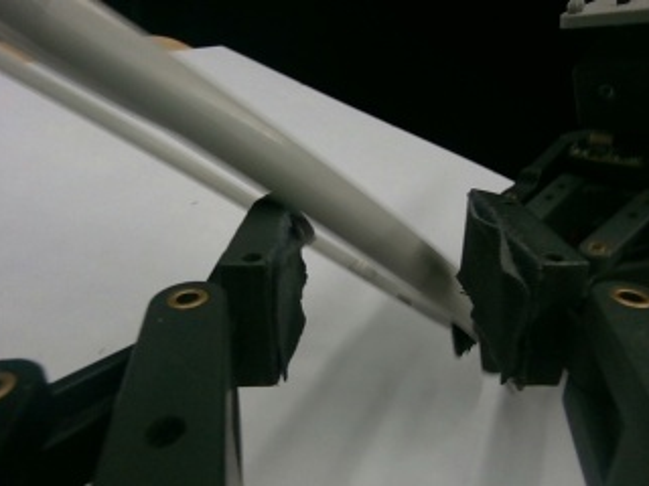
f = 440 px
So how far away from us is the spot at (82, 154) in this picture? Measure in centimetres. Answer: Roughly 30.1 cm.
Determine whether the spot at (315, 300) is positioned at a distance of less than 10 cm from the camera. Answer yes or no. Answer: no
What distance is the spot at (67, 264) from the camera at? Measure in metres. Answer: Roughly 0.223 m from the viewpoint.
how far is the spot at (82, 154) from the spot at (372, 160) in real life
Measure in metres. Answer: About 0.236 m, straight-line.
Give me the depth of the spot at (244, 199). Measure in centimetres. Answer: Maybe 30.9 cm.
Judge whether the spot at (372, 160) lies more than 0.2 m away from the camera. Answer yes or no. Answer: yes
